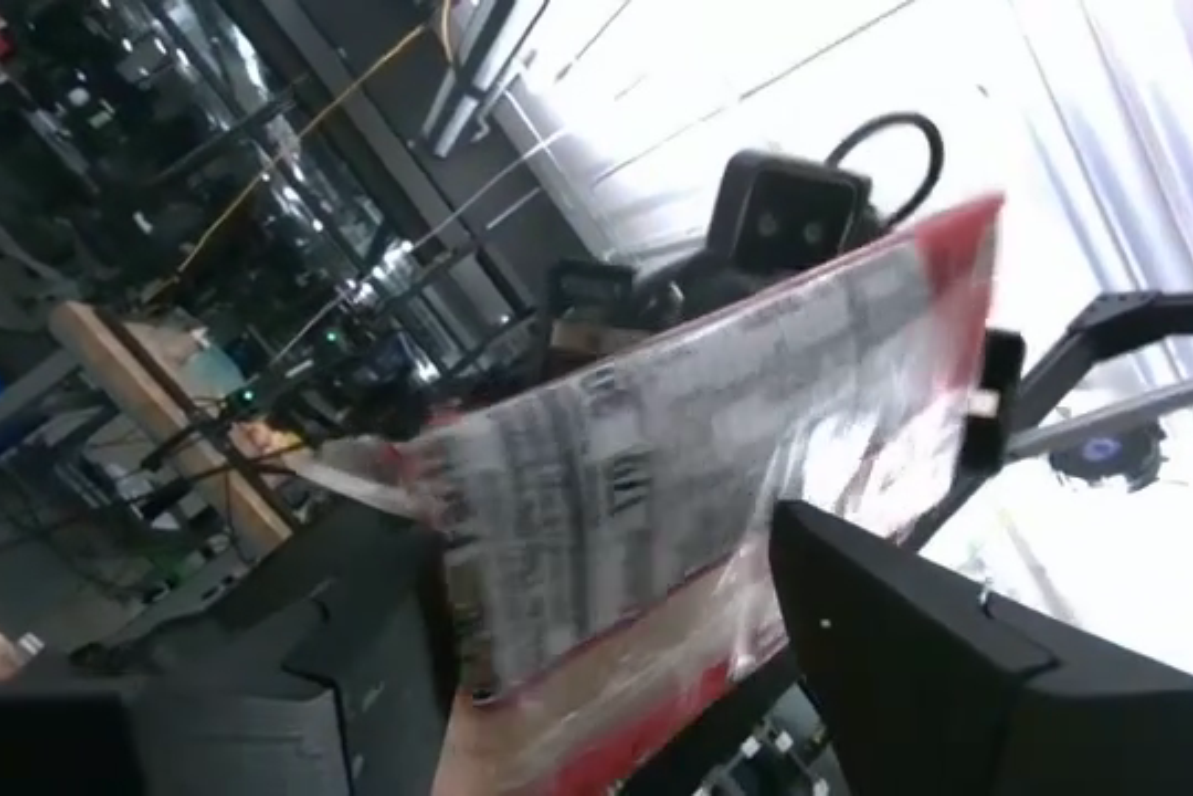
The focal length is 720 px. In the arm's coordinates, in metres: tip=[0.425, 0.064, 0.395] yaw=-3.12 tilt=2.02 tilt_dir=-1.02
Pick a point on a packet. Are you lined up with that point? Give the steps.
Packet: at (714, 478)
Spot straight below the gripper: (631, 529)
Gap right in the image ≈ 0.003 m
Gap up in the image ≈ 0.000 m
Image right, in the arm's axes = (cos(yaw), sin(yaw)) = (cos(-3.12), sin(-3.12)) = (-1.000, -0.022)
Image up, in the arm's axes = (-sin(yaw), cos(yaw)) = (0.022, -1.000)
Move = gap right * image right + gap up * image up = 0.003 * (-1.000, -0.022) + 0.000 * (0.022, -1.000) = (-0.003, 0.000) m
New position = tip + move = (0.425, 0.064) + (-0.003, 0.000) = (0.422, 0.064) m
Distance to move = sqrt((-0.003)^2 + 0.000^2) = 0.003 m
Lined up (within 0.02 m)? 0.003 < 0.02, so yes
